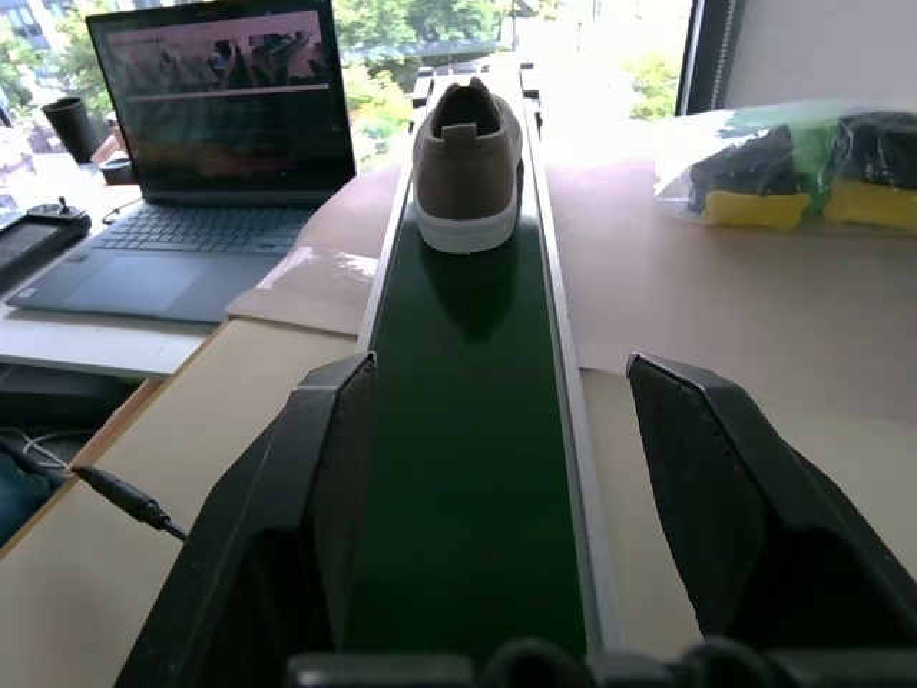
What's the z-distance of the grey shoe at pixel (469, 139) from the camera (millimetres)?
Approximately 279 mm.
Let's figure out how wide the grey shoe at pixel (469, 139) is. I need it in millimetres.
Approximately 55 mm.
